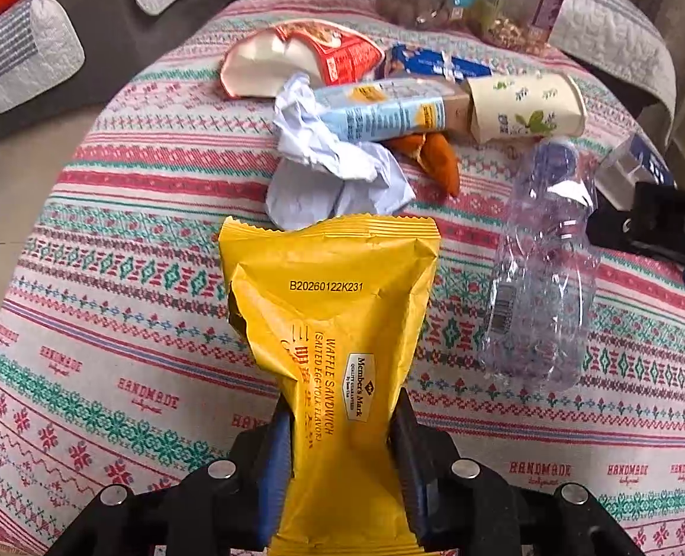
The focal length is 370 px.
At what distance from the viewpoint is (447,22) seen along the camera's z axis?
1.196 ft

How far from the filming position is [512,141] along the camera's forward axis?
26.6 centimetres

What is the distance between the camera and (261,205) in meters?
0.22

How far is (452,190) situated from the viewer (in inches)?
8.91

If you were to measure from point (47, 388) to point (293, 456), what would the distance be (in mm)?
181

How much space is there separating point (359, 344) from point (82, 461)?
0.17m

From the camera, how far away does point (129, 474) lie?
145 mm

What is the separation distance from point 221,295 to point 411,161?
0.16 metres

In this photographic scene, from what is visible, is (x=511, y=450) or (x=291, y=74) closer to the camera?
(x=511, y=450)

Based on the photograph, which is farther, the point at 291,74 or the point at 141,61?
the point at 141,61

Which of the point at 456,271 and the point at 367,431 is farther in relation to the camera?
the point at 456,271

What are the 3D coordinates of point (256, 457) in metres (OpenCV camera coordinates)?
(-0.022, 0.044, 0.081)

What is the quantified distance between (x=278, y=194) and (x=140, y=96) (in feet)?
0.76

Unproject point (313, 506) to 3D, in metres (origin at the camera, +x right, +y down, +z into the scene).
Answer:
(-0.009, 0.068, 0.094)

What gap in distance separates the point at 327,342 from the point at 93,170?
26.6 cm

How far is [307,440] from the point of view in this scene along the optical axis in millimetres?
99

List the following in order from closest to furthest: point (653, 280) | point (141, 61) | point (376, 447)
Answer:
point (376, 447) < point (653, 280) < point (141, 61)

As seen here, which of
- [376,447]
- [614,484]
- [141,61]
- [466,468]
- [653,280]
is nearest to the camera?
[466,468]

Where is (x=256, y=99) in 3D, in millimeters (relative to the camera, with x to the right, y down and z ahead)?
(-72, -153, 278)

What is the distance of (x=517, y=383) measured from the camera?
174 mm

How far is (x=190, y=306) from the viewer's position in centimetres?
19.0

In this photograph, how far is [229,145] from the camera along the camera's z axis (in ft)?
0.82

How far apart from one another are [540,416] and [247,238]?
0.559 ft
